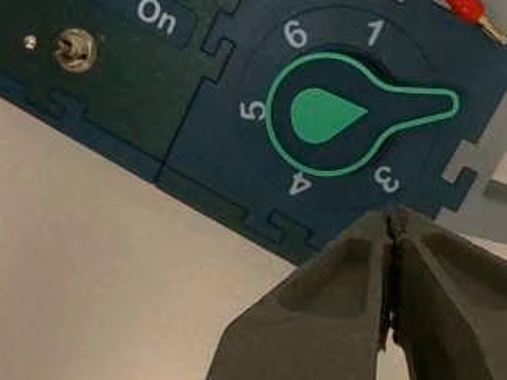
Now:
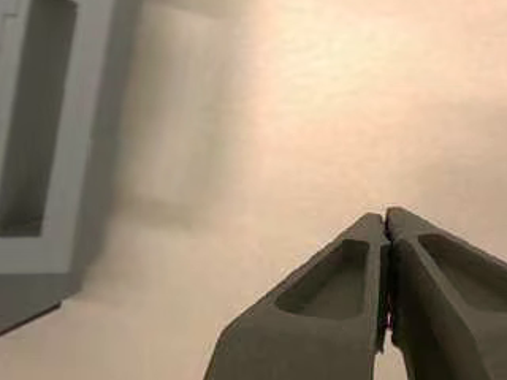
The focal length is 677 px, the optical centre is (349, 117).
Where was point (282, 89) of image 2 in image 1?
out of view
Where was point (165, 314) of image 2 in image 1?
hidden
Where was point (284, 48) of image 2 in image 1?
out of view
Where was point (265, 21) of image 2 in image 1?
out of view
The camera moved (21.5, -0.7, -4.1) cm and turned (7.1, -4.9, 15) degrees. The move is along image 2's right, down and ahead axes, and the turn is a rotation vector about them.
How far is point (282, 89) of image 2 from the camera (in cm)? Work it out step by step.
In image 1: out of view, so can't triangulate
Depth by eye ≈ 32.5 cm
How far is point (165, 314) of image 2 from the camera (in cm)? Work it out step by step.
In image 1: hidden, so can't triangulate
Depth by eye ≈ 34.4 cm
